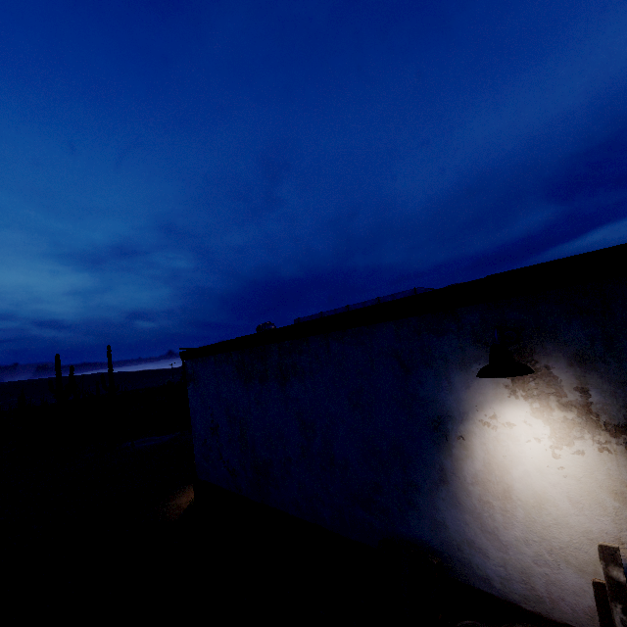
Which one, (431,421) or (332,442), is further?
(332,442)

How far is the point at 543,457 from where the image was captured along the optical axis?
10.2 ft

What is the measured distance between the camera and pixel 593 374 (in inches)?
111

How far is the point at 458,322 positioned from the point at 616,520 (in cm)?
216

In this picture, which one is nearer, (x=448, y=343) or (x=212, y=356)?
(x=448, y=343)

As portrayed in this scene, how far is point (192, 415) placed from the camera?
28.1 ft

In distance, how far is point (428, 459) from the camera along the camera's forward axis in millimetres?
3924

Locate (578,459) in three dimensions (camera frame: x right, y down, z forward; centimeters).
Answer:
(246, 136, 291)

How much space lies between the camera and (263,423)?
6.32m

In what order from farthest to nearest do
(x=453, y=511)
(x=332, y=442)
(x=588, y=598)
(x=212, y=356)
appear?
1. (x=212, y=356)
2. (x=332, y=442)
3. (x=453, y=511)
4. (x=588, y=598)

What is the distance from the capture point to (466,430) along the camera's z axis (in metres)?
3.60

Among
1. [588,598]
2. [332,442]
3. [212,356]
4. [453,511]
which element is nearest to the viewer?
[588,598]

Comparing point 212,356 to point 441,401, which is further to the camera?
point 212,356

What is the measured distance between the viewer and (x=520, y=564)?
3.26 m

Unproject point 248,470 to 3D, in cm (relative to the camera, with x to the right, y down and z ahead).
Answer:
(-140, 338, 674)

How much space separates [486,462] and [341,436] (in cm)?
208

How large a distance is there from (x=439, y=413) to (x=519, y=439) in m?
0.83

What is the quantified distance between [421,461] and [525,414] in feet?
4.61

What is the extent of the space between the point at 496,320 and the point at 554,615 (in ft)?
9.59

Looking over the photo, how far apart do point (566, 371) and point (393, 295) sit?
4.79 metres

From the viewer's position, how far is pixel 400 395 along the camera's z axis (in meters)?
4.17

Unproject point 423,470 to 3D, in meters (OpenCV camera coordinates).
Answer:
(1.40, 1.99, 3.97)

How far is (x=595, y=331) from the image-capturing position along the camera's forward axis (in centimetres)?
281
